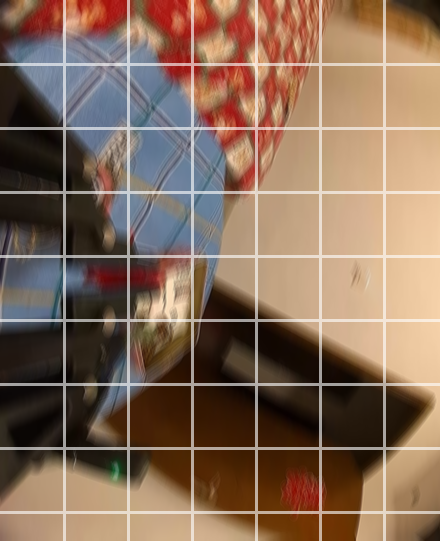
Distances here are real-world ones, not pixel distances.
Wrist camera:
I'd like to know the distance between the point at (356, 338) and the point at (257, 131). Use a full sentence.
Going straight from the point at (356, 338) to the point at (257, 131) covers 1.24 m.
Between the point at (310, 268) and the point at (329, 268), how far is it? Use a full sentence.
From the point at (329, 268) to the point at (310, 268) it is 0.11 m.
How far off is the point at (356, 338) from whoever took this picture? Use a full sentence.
From the look of it, the point at (356, 338) is 1.11 m from the camera.
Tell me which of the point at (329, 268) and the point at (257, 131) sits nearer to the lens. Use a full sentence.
Between the point at (257, 131) and the point at (329, 268), the nearer to the camera turns out to be the point at (257, 131).
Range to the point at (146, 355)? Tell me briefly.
The depth of the point at (146, 355) is 0.36 m.
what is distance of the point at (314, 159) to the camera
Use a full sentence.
Looking through the camera, the point at (314, 159) is about 1.21 m away.
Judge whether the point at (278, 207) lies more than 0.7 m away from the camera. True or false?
true
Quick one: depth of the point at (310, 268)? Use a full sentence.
The distance from the camera to the point at (310, 268) is 1.25 m.
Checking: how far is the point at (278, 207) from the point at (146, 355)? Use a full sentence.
Between the point at (278, 207) and the point at (146, 355), the distance is 1.22 m.
